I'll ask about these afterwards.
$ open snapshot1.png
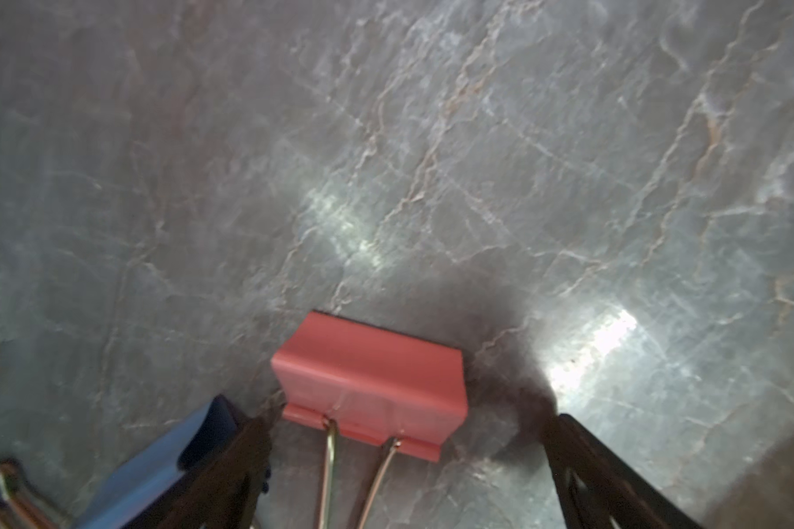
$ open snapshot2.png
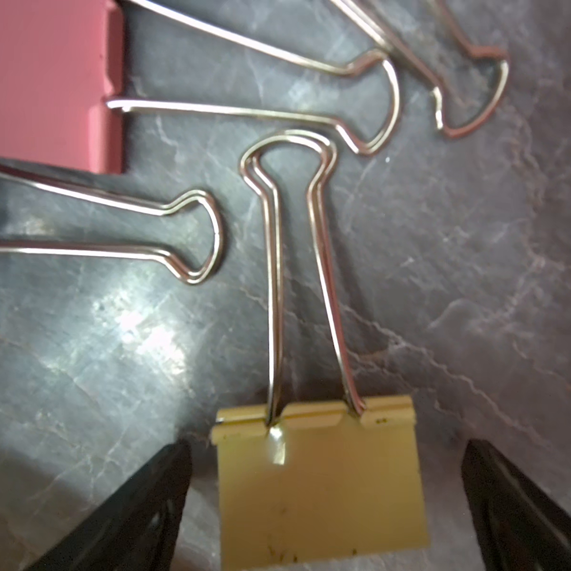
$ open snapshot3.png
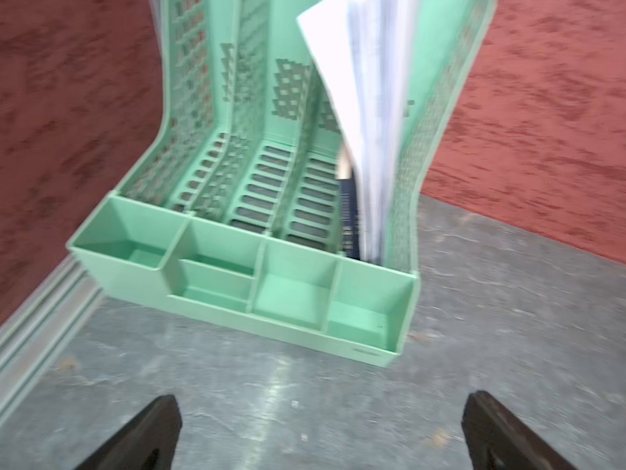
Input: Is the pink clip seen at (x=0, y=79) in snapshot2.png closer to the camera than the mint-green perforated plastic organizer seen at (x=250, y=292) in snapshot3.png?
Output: yes
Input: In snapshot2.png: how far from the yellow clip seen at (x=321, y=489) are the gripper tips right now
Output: about 1.7 centimetres
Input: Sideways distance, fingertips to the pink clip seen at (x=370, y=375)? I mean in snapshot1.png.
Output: left: 1.0 centimetres
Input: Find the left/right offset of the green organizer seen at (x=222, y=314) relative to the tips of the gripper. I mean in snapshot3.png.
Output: left: 10.5 centimetres
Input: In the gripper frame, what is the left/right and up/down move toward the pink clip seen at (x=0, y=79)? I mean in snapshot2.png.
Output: left: 6.9 centimetres / up: 9.3 centimetres
